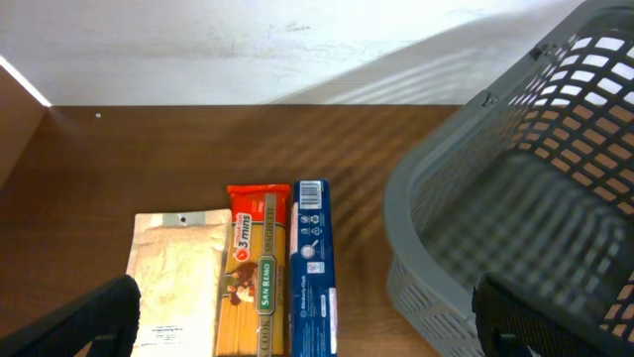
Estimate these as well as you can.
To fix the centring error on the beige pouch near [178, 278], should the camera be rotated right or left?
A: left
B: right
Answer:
A
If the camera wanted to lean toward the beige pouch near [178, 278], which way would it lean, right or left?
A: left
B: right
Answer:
A
